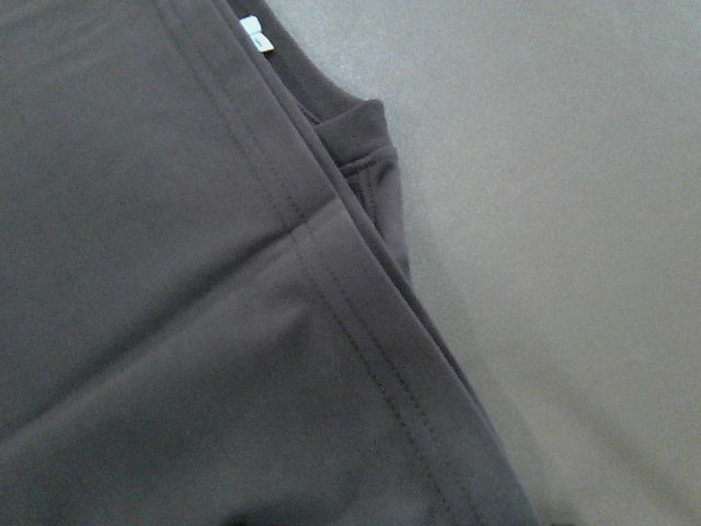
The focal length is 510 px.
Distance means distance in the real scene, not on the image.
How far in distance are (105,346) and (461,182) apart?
0.130 metres

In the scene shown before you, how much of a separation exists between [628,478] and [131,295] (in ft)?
0.532

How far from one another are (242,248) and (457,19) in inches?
4.77

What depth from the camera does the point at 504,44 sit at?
191mm

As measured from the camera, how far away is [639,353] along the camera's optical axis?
0.153 m

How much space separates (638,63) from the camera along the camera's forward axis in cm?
18.5

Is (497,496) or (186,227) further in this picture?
(186,227)

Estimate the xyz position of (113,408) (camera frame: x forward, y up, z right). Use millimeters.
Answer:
(158, -46, -75)

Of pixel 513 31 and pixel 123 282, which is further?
pixel 513 31

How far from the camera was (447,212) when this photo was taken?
17.2cm

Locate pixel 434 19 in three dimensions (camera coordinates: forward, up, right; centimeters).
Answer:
(19.7, 9.4, 3.2)

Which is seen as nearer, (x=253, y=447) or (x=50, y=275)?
(x=253, y=447)

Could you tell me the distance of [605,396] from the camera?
15.0 centimetres

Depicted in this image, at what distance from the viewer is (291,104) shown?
188 mm

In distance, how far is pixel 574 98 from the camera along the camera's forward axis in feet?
0.596

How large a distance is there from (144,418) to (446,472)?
93 millimetres

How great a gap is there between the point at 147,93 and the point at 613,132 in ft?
0.564

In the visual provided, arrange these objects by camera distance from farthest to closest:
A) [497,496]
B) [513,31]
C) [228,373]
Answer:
[513,31]
[228,373]
[497,496]

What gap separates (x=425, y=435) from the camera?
0.148 m

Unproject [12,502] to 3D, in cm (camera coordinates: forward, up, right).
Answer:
(15.2, -7.3, -10.2)

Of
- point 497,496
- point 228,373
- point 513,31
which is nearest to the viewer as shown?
point 497,496

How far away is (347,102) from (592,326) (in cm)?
11.3

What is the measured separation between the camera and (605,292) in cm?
16.0
